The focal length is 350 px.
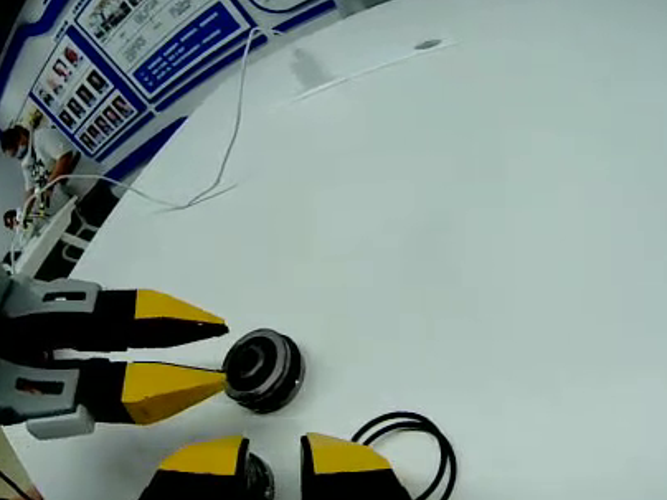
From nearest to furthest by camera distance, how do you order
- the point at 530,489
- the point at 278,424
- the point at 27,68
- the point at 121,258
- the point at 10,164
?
the point at 530,489
the point at 278,424
the point at 121,258
the point at 27,68
the point at 10,164

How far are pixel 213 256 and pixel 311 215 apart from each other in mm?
99

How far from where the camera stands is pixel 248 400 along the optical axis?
154 millimetres

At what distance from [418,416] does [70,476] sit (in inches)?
11.20

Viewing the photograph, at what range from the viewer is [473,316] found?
0.497ft

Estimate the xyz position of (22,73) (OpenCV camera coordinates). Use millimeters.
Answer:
(-2858, -1828, 2025)

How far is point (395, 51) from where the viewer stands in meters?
0.45

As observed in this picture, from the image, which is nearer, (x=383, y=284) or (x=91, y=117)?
(x=383, y=284)

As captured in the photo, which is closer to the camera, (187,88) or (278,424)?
(278,424)

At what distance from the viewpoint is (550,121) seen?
209mm

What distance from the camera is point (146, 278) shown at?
13.44 inches

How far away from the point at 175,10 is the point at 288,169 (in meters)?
2.30

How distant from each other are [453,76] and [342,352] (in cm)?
30.0

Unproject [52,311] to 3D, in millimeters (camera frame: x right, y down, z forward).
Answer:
(-139, 29, 131)

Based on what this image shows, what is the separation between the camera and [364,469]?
80 mm

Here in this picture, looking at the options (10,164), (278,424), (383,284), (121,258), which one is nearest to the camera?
(278,424)

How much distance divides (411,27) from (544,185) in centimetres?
48.6

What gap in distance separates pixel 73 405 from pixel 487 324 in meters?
0.18

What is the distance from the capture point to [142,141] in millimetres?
2684

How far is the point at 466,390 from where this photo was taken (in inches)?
5.12

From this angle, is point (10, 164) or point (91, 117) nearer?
point (91, 117)

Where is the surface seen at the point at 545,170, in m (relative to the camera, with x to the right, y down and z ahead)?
(0.133, -0.050, 0.185)

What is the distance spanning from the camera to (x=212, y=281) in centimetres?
27.1
